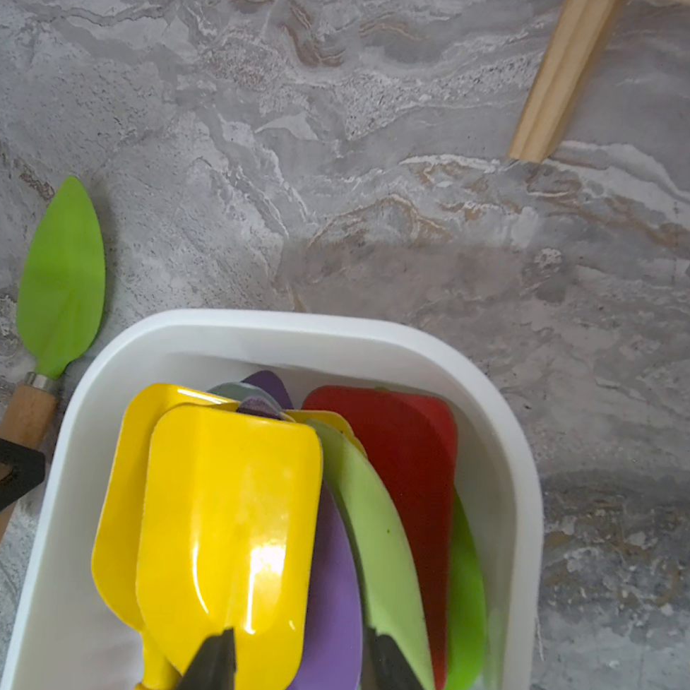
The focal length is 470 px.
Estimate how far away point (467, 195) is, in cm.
20.1
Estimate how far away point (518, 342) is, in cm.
18.3
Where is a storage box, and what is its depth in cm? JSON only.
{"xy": [72, 664], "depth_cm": 17.8}
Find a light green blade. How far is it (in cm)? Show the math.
Location: (63, 270)
Opposite edges: (54, 378), (72, 176)
Size in pixels = sqrt((72 - 54)**2 + (378 - 176)**2) = 203 px
Physical size ~ 11.2 cm
Distance from the camera = focal length * physical size / size in pixels = 470 * 11.2 / 203 = 25.9 cm
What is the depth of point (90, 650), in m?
0.185
